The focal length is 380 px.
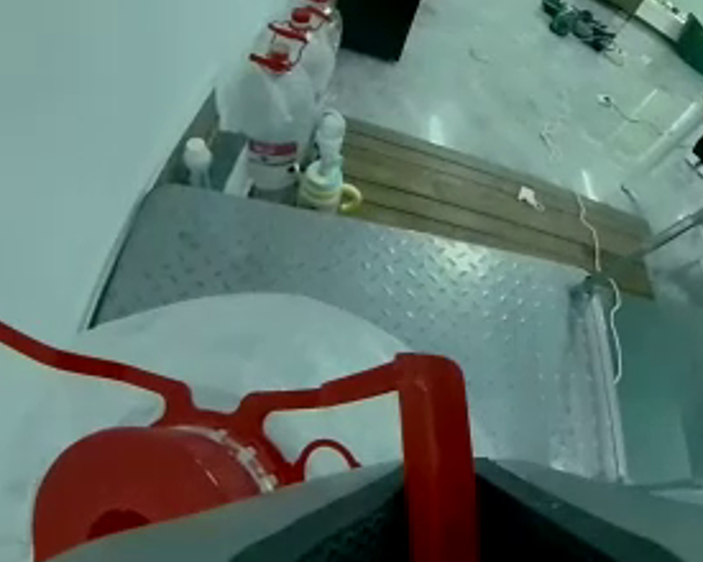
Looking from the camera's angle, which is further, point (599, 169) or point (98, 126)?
point (599, 169)

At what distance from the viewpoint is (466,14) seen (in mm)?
2511

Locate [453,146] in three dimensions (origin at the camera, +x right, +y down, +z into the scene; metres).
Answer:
(0.463, -0.637, 1.708)

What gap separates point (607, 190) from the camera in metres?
1.851

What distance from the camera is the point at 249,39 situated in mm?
1104

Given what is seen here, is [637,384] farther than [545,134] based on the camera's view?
No

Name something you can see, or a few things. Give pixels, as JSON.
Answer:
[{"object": "round red cap", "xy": [141, 481]}]

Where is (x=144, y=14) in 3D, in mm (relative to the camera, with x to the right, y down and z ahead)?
(-370, -441, 563)

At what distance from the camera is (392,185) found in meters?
1.369

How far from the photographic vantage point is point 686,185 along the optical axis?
85.73 inches

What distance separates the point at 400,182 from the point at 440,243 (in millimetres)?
613

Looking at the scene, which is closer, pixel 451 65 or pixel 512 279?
pixel 512 279

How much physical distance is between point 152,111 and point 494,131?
1.662 m

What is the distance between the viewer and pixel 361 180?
1.344 metres

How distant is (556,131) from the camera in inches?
78.87

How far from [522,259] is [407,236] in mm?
297

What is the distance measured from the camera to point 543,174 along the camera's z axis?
176.4 cm

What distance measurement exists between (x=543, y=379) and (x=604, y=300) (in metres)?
0.603
